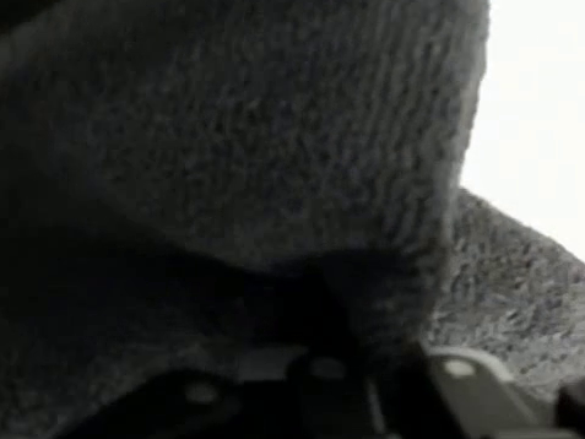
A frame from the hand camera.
When the spot at (x=335, y=254) and the spot at (x=557, y=272) are compared by camera distance, the farther is the spot at (x=557, y=272).
The cloth located at (x=178, y=92) and the spot at (x=394, y=355) sit about 2.1 inches from each other.
A string stretched from the spot at (x=389, y=152) to the spot at (x=335, y=254) would measure 0.7 inches.
The depth of the cloth located at (x=178, y=92) is 5.6 inches.
Measured from the camera, the spot at (x=6, y=174) is 5.8 inches away.
From where the picture was taken, the spot at (x=61, y=52) is about 5.8 inches away.
